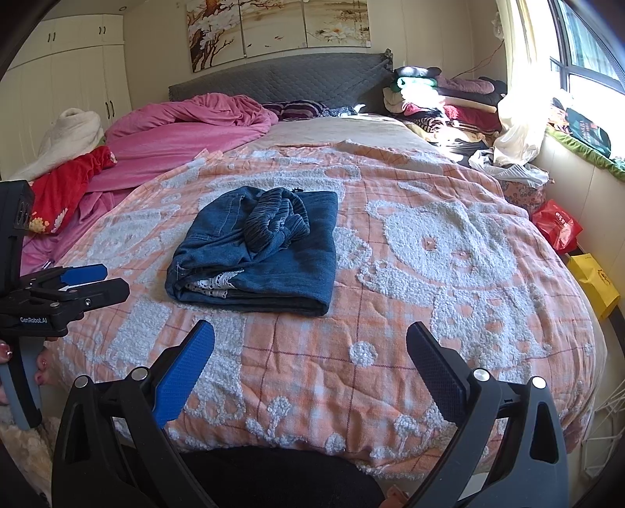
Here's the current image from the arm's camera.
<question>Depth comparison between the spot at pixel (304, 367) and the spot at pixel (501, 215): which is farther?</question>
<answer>The spot at pixel (501, 215)</answer>
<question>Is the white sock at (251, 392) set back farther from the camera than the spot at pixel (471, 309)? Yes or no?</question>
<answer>I can't answer that: there isn't a white sock in the photo.</answer>
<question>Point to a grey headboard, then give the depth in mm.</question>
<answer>(281, 82), 1682 millimeters</answer>
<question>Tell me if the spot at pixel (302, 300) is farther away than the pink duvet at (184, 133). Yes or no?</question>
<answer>No</answer>
